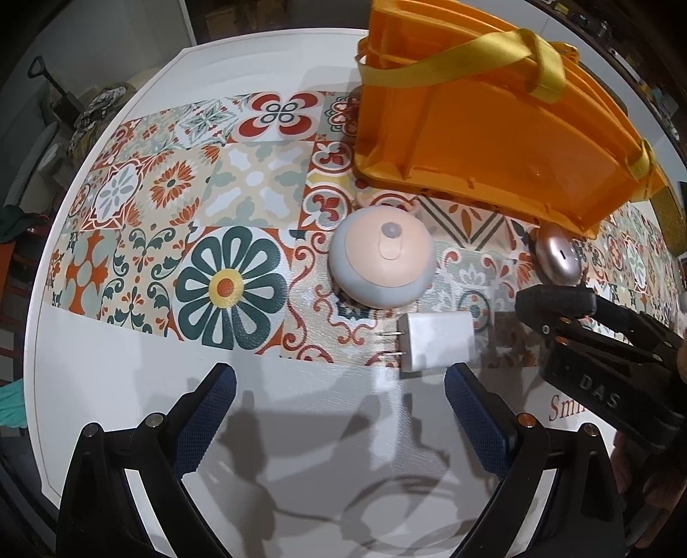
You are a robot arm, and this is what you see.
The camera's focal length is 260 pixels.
range offset point column 215, row 107 behind point column 466, row 320 (millimeters)	84
the white plug near column 438, row 344 range from camera (millimeters)	151
the mat near column 172, row 193 depth value (millimeters)	201
measured depth of point column 376, row 276 (millimeters)	154
camera range to point column 312, row 475 (millimeters)	147
farther object (point column 360, row 249 | point column 324, row 213)	point column 324, row 213
est. distance point column 324, row 213 to the white plug near column 438, row 344 (millimeters)	126
